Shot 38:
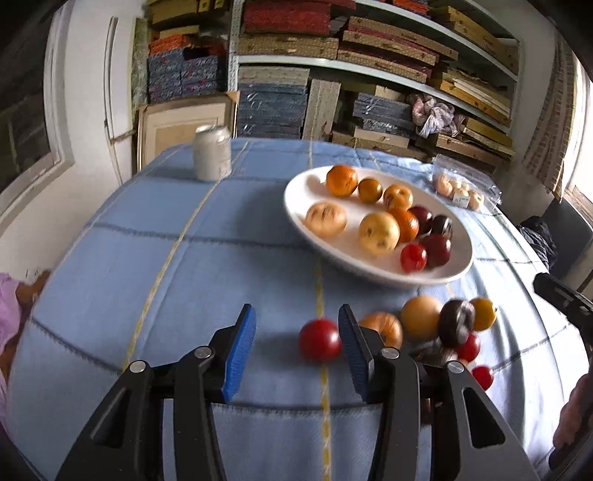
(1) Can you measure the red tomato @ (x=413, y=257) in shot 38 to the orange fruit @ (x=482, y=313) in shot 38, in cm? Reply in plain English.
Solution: Just about 9.6 centimeters.
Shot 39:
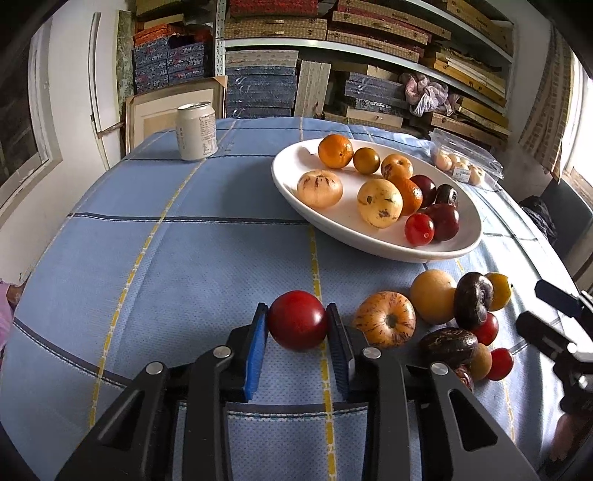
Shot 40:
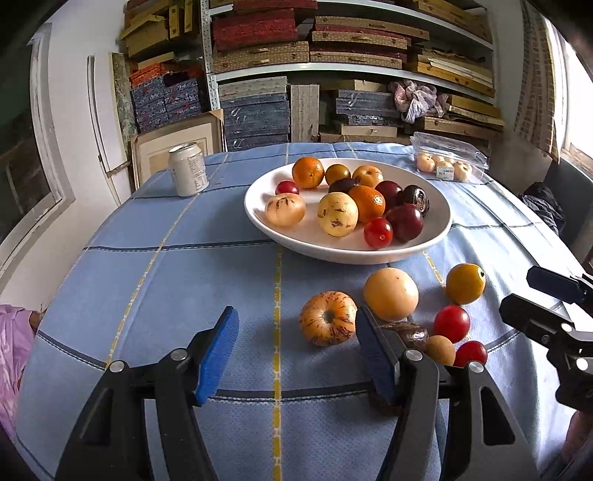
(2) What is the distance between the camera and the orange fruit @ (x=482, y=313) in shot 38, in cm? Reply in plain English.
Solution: Looks like 16.2 centimeters.
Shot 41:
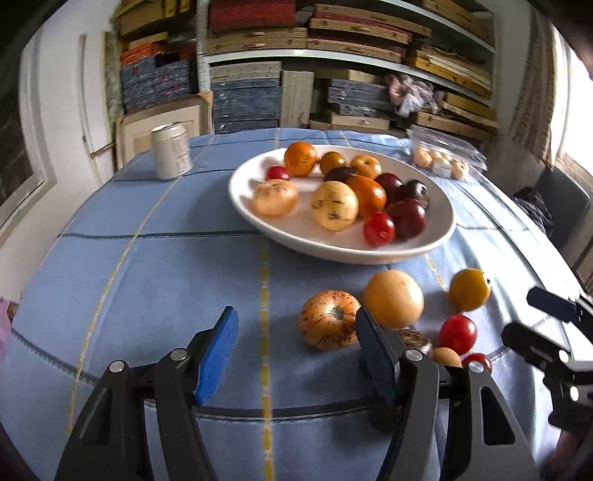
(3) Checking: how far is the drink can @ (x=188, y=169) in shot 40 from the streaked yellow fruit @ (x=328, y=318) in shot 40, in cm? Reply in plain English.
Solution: I get 33.6 centimeters.
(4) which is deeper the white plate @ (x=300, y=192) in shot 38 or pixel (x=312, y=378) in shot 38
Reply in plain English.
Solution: My answer is the white plate @ (x=300, y=192) in shot 38.
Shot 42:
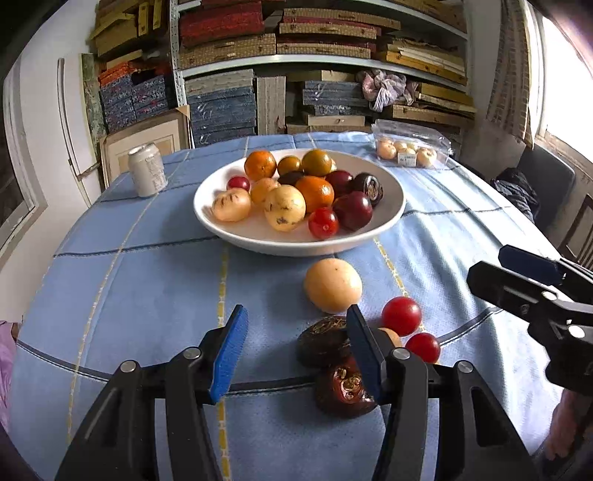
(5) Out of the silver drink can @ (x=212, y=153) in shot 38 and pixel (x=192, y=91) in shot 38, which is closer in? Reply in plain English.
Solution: The silver drink can @ (x=212, y=153) in shot 38 is in front.
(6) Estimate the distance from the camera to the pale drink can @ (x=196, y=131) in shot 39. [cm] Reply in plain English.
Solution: Looks like 27.8 centimeters.
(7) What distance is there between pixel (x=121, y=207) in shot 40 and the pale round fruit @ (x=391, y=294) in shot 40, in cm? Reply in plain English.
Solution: 48.6 centimeters
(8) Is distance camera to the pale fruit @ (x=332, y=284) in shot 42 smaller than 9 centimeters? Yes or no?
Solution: No
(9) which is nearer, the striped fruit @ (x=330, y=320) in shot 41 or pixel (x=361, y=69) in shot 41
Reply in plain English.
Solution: It looks like the striped fruit @ (x=330, y=320) in shot 41 is nearer.
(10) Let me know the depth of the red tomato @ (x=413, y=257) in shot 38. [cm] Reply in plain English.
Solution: I'd estimate 20.9 centimeters.
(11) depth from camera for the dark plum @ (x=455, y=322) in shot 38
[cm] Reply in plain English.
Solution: 13.6 centimeters.
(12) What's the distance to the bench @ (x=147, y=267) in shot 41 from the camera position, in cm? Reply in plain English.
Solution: 18.5 centimeters.
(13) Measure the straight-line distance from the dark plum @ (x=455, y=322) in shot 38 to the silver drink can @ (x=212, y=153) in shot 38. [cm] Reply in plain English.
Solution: I get 37.4 centimeters.
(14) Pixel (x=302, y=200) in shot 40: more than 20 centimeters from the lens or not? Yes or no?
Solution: Yes
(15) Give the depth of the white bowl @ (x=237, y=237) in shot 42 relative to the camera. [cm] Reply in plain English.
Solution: About 18.5 centimeters from the camera.
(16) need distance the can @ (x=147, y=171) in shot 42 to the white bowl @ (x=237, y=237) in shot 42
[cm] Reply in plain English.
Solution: I get 27.1 centimeters.
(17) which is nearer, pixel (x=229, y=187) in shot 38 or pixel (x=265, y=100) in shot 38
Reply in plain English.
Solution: Going with pixel (x=229, y=187) in shot 38.
